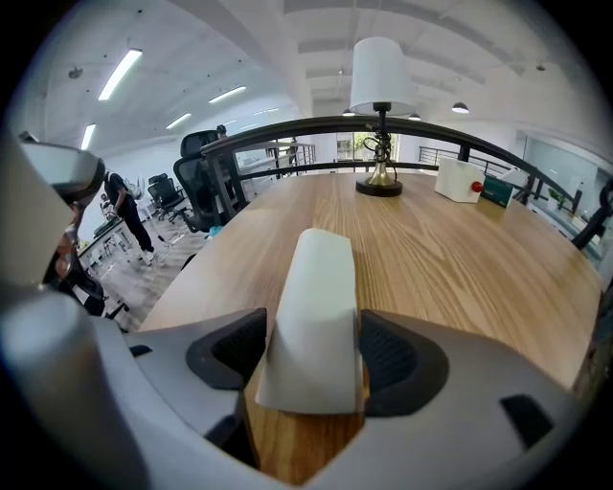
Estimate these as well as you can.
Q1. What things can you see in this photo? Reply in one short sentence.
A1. I can see a wooden table, a lamp with a white shade, a white object between the gripper's jaws, a white box, a dark green item, office chairs and a person.

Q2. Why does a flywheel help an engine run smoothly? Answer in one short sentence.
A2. A flywheel stores rotational energy and evens out the pulses of power from the engine.

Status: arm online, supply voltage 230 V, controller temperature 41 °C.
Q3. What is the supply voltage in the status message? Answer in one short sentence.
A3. The supply voltage is 230 V.

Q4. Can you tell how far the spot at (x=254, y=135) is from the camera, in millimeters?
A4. about 613 millimeters

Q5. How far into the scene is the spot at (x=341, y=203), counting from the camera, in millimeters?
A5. about 314 millimeters

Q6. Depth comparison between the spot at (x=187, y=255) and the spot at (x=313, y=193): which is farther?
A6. the spot at (x=187, y=255)

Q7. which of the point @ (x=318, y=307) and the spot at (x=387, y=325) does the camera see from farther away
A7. the point @ (x=318, y=307)

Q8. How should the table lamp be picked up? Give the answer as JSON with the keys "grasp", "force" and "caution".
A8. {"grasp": "hold the stem or base", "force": "gentle but steady", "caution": "avoid squeezing the shade and watch for a cord"}

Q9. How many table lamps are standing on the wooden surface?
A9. Just one.

